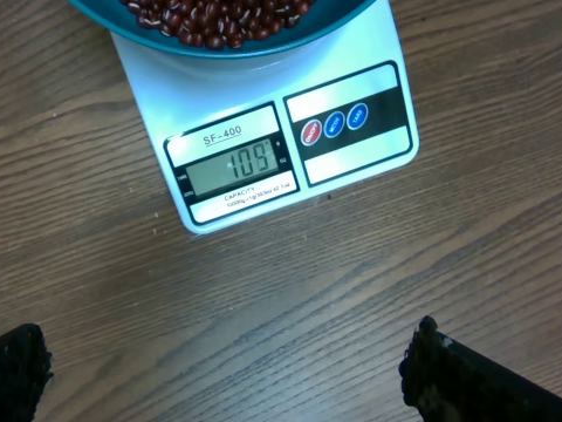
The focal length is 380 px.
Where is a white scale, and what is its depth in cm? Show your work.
Location: (278, 127)
Endpoints: (150, 137), (402, 53)
Span in the image = √((402 − 150)² + (137 − 53)²) = 266 px
Real span ≈ 15.3 cm
Distance from the camera = focal length × real span / span in the image = 380 × 15.3 / 266 = 21.9 cm
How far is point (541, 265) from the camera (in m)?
0.26
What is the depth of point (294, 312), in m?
0.26
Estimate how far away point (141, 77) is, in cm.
21.3
